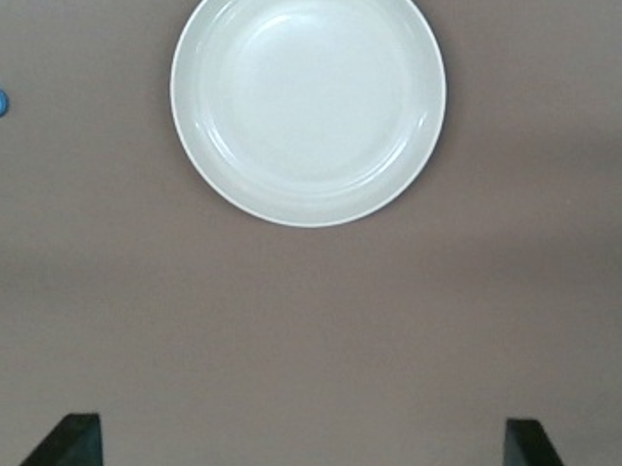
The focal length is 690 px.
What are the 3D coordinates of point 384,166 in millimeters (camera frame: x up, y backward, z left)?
(51, -517, -56)

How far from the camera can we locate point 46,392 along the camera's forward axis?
61.6cm

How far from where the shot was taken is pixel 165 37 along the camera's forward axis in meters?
0.507

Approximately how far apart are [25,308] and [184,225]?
15.7cm

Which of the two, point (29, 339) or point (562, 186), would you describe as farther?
point (29, 339)

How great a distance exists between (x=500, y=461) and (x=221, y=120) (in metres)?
0.382

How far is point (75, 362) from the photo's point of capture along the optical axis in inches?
23.77

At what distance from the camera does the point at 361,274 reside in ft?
1.832

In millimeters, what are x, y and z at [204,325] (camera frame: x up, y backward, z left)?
(-76, -583, 88)

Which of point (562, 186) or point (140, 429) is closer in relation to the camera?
point (562, 186)

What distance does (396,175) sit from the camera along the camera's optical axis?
1.680ft

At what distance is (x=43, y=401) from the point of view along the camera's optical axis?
2.030 ft

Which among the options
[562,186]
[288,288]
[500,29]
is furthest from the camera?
[288,288]

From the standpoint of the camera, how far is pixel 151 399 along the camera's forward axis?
61.1 centimetres

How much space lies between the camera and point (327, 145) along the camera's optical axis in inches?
20.51

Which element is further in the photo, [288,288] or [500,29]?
[288,288]

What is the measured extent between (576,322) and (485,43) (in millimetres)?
243

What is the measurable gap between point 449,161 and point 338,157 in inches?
3.40

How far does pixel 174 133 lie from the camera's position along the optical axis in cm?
53.0

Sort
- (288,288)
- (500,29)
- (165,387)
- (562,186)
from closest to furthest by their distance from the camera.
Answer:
1. (500,29)
2. (562,186)
3. (288,288)
4. (165,387)

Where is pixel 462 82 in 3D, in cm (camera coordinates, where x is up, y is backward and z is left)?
(11.4, -50.2, -11.4)

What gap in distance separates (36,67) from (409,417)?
416 millimetres

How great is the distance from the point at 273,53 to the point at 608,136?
26.4 cm
